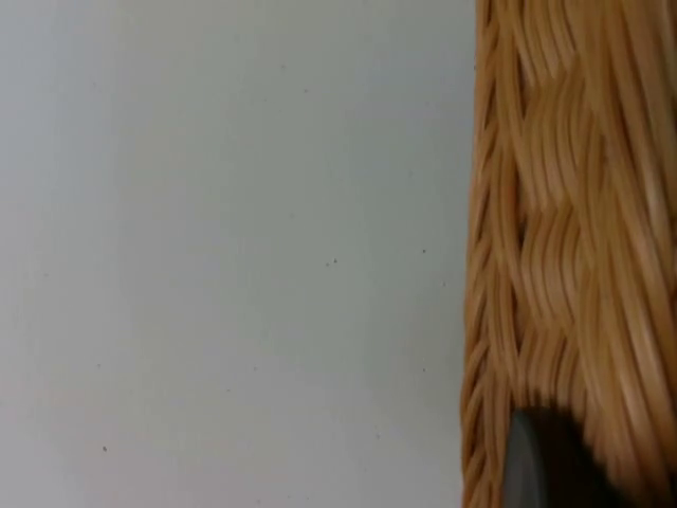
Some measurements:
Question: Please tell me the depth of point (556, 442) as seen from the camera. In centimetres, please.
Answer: approx. 11.4cm

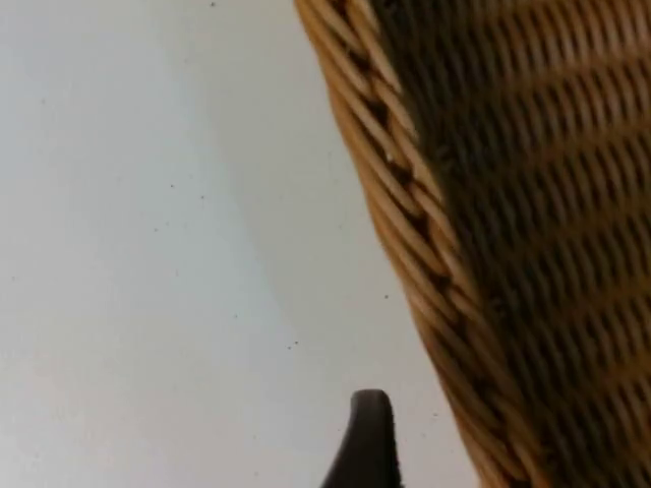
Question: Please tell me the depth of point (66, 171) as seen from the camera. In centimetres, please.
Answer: approx. 19.7cm

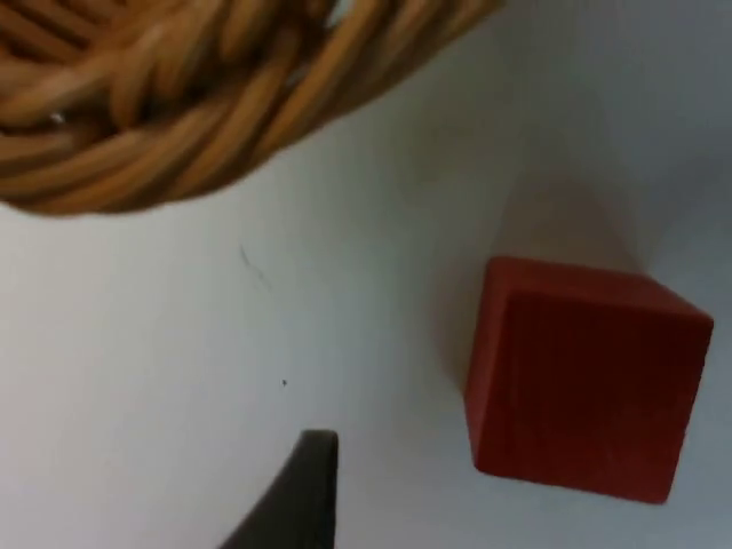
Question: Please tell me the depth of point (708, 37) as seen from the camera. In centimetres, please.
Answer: approx. 20.3cm

